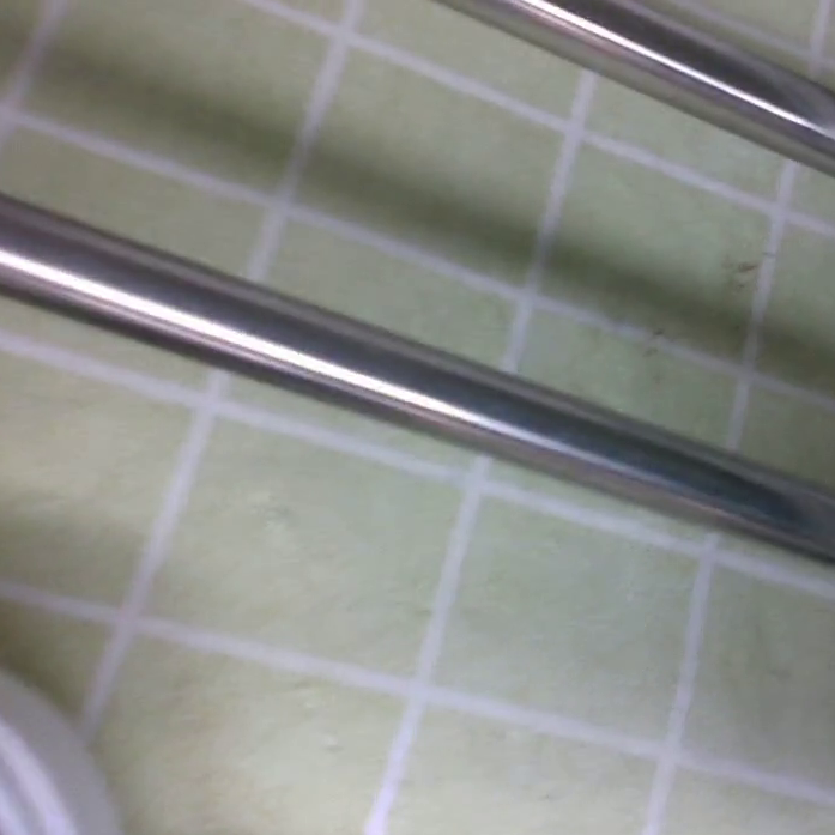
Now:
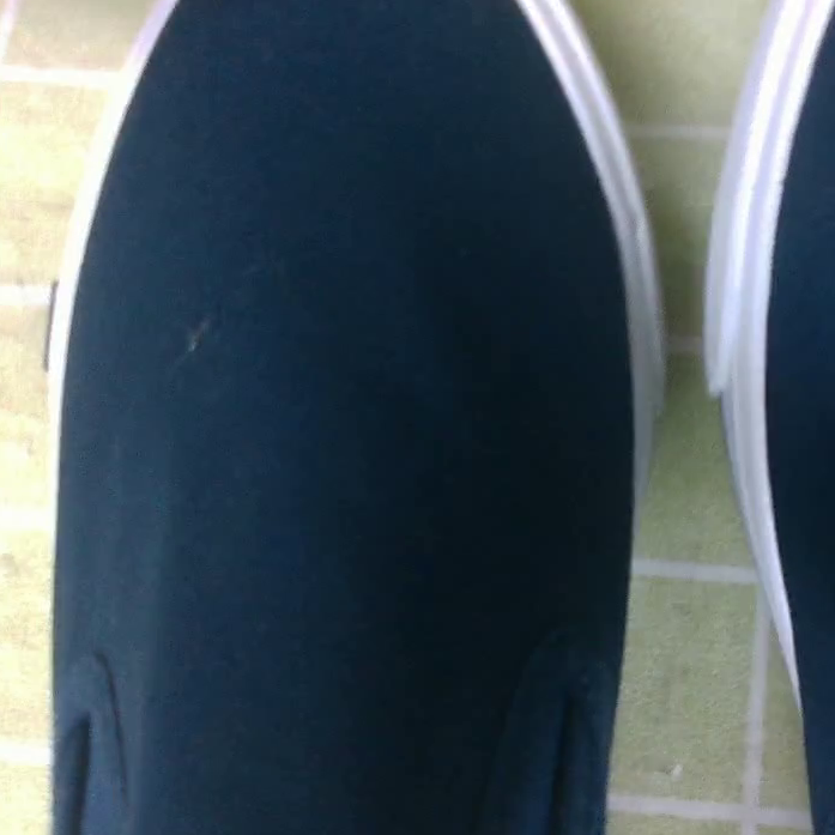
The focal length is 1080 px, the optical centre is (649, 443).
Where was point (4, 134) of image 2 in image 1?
out of view
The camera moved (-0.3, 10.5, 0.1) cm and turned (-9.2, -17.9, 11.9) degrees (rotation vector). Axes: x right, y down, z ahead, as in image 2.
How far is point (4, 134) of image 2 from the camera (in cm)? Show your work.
Same point in image 1: out of view, so can't triangulate
Depth by eye ≈ 20.1 cm
